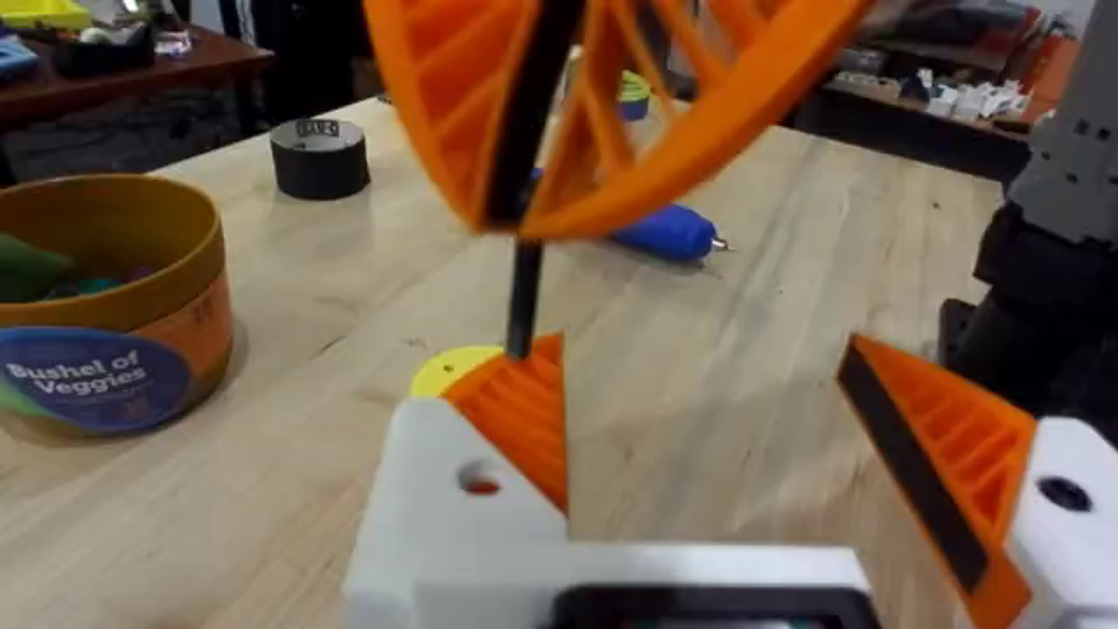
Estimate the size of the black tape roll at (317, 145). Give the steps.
Actual size: about 7.9 cm
Edge pixels: (275, 164), (363, 154)
Apparent size = sqrt((363 - 275)^2 + (164 - 154)^2) = 89 px
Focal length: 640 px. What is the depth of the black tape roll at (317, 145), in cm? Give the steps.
Depth = focal length * actual size / apparent size = 640 * 7.9 / 89 = 56.8 cm
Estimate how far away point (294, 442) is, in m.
0.362
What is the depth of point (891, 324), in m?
0.529
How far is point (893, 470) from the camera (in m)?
0.161
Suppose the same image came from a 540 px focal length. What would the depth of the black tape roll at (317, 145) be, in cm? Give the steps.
Depth = focal length * actual size / apparent size = 540 * 7.9 / 89 = 47.9 cm
